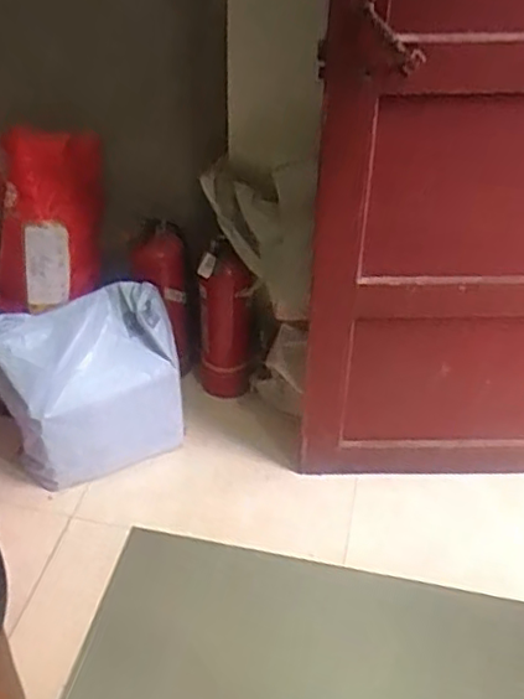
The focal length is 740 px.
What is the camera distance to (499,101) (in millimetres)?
1111

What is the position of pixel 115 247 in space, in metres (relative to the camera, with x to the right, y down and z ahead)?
(-0.350, -0.245, 1.764)

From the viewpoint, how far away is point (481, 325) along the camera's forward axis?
4.725 ft

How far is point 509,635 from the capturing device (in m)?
0.59

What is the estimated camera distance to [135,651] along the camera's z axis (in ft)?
1.88

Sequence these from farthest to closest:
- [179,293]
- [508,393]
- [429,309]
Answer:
[179,293] > [508,393] > [429,309]

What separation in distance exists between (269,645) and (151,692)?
97 millimetres

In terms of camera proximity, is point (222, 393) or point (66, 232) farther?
point (222, 393)

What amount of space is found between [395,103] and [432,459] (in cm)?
83.9

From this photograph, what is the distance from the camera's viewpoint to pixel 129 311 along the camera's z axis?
161.0cm

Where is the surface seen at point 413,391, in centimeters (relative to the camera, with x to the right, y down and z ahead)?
(31.9, 8.7, 159.0)

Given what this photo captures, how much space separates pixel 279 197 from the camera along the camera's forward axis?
156.2cm

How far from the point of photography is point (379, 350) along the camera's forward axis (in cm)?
154.9

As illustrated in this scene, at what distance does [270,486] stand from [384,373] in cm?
36.7

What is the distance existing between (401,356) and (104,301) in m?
0.64

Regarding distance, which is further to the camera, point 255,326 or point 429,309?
point 255,326

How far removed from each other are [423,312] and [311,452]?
20.24 inches

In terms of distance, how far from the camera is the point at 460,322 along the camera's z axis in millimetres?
1437

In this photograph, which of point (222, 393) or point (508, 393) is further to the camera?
point (222, 393)

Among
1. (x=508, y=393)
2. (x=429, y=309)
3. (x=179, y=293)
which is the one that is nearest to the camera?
(x=429, y=309)

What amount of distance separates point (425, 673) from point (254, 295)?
115.9cm

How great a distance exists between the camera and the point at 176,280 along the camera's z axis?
1.78 m

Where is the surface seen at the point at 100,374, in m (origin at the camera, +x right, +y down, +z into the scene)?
(-0.341, 0.053, 1.563)
